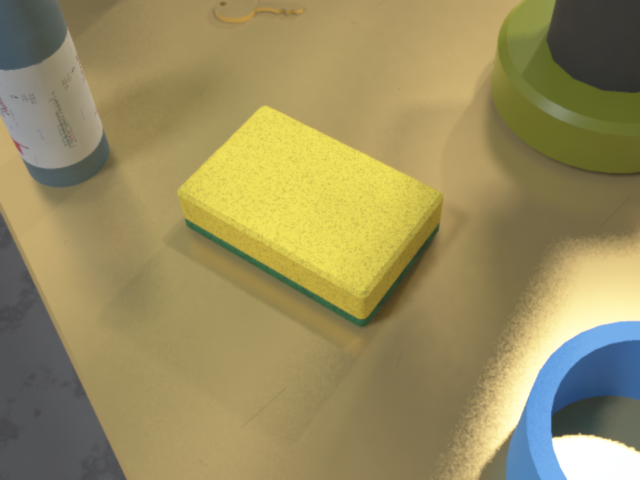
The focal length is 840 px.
From the camera, how far is the key @ 249,9? A rough figure will do. Reply in plain English. It's about 50 cm away.
Please report the distance between the lens and the spot at 611,280. A rough figure will do. Reply in plain English. Approximately 38 cm.
What's the distance from my viewpoint to the spot at 598,75? A rough figure will do. Reply in plain English. The spot at 598,75 sits about 40 cm away.
What's the camera's distance to the sponge @ 312,213? A rough figure will do. Reply in plain English. The depth is 38 cm.
How far back from the lens is the spot at 356,63? A rough figure will do. Reply in plain English. It's roughly 47 cm from the lens.
Which is further off, the spot at 204,214 or the spot at 2,238? Reply in plain English. the spot at 2,238
